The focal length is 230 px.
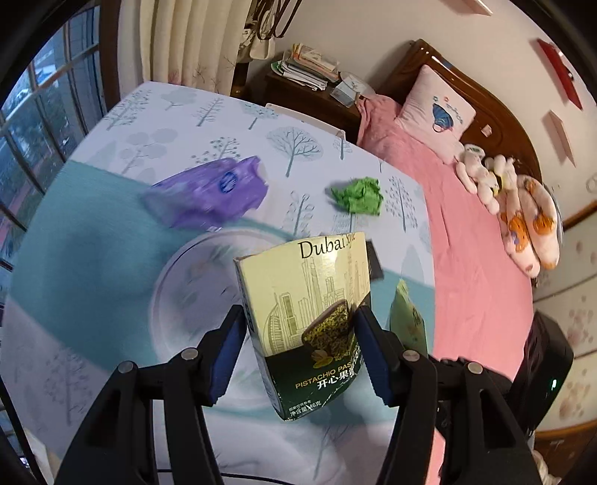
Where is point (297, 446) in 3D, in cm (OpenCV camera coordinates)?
(0.0, 22.6, 20.0)

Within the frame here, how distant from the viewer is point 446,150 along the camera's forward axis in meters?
0.881

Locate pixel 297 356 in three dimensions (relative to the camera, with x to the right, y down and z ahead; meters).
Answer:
(0.000, 0.049, 0.102)

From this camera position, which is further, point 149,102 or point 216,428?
point 149,102

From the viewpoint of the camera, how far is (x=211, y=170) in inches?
8.43

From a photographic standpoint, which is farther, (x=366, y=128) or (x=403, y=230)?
(x=366, y=128)

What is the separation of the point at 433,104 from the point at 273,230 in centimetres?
102.7

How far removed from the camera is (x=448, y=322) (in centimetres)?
55.2

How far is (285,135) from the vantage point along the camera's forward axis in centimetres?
36.2

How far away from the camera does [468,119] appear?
2.630ft

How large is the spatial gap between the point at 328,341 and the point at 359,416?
222 mm

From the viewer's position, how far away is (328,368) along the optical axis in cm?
11.1

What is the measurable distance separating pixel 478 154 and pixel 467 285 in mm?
917

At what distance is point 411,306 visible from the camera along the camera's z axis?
18.2 cm

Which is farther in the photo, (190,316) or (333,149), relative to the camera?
(333,149)

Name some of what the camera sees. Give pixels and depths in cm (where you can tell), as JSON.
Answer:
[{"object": "purple wrapper", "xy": [209, 190], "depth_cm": 20.5}, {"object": "crumpled green paper", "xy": [360, 196], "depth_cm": 31.4}, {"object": "clear round plate", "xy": [187, 291]}]

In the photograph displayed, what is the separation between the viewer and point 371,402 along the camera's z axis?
0.250 meters

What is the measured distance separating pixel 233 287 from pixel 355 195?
20.6 centimetres
